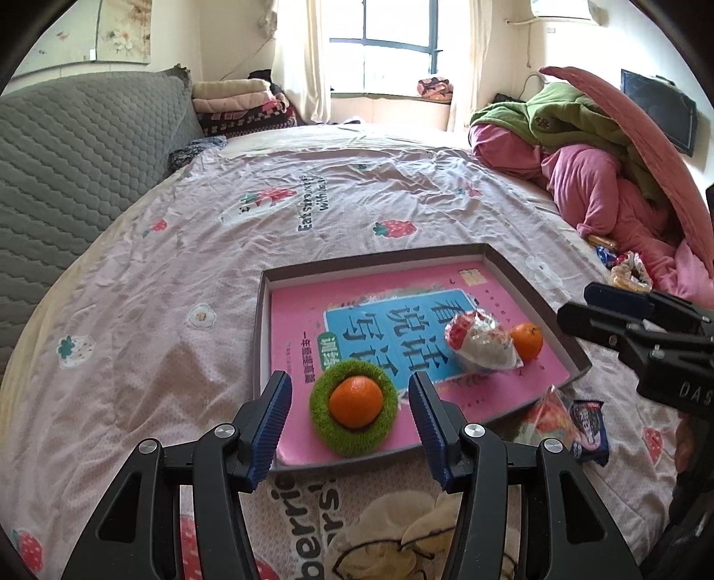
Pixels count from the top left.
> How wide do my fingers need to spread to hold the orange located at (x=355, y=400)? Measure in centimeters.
4.0
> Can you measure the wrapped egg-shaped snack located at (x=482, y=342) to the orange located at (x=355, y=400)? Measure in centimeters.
10.9
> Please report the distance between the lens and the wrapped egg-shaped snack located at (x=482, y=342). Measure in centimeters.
20.1
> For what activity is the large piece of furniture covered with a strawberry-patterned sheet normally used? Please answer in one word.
Sleeping
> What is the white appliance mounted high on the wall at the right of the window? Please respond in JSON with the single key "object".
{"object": "air conditioner"}
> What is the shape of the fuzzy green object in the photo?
A round ring
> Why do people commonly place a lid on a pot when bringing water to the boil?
To heat it faster
